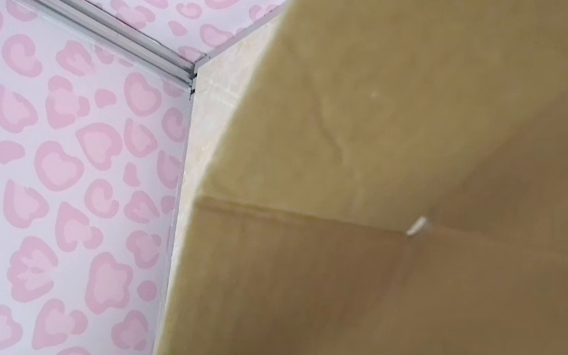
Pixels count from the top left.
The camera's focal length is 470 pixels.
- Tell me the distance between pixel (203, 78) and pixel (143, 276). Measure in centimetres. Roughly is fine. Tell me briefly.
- distance from pixel (203, 78) to pixel (143, 276) is roughly 33 centimetres
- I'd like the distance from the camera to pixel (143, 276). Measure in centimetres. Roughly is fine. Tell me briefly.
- Pixel (143, 276) appears at a camera distance of 76 centimetres.
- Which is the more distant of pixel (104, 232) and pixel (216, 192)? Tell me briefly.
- Between pixel (216, 192) and pixel (104, 232), the one that lies farther from the camera is pixel (104, 232).
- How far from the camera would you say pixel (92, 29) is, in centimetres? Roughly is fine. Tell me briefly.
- The camera is separated from pixel (92, 29) by 75 centimetres.
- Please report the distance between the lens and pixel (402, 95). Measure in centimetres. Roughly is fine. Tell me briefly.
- The distance from the camera to pixel (402, 95) is 7 centimetres.
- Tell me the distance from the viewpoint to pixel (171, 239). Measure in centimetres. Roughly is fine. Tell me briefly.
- Pixel (171, 239) sits 81 centimetres from the camera.
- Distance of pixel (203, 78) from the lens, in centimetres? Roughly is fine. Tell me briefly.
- Pixel (203, 78) is at a depth of 79 centimetres.
